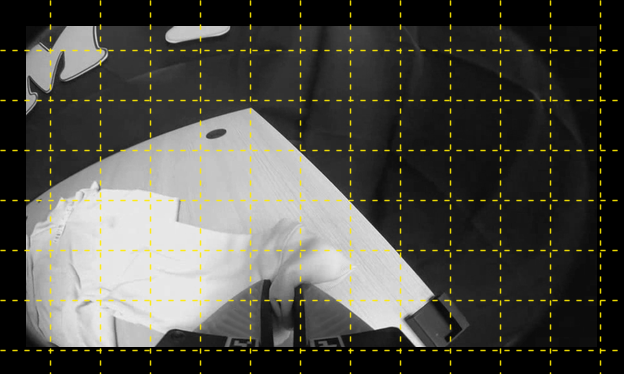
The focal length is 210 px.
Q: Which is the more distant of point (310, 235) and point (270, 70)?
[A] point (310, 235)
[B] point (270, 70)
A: [B]
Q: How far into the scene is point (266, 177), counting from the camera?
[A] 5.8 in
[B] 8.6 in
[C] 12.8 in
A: [C]
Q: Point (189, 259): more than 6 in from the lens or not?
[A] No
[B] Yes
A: [B]
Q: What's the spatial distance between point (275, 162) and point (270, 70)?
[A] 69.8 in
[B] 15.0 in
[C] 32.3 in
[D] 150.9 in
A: [B]
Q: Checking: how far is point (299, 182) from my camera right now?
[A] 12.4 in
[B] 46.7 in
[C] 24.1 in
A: [A]
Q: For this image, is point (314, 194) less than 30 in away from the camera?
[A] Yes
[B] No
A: [A]
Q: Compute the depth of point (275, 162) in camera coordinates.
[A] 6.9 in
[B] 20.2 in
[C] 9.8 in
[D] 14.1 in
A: [D]
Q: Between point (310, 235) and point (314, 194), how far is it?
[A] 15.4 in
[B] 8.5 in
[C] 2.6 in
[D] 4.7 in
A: [D]
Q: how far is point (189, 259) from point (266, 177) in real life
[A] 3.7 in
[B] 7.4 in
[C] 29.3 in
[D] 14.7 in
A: [B]
